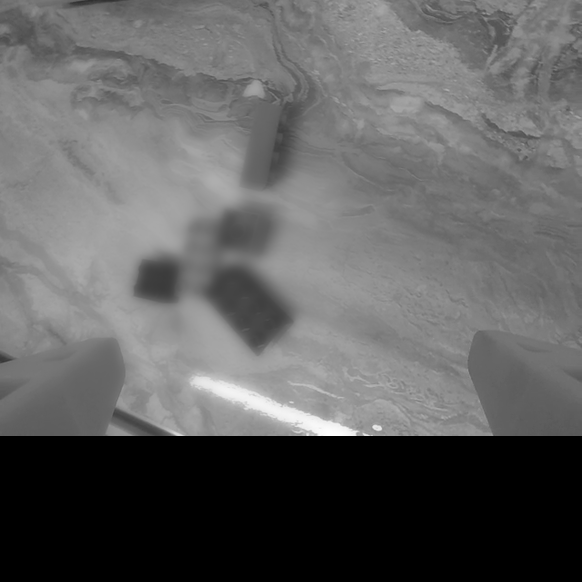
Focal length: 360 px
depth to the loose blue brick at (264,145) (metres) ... 0.269
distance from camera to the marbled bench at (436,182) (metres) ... 0.255
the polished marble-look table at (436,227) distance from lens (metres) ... 0.248
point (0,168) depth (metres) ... 0.402
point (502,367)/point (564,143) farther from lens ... point (564,143)
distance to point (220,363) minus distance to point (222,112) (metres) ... -0.051
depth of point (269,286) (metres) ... 0.275
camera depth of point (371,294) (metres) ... 0.251
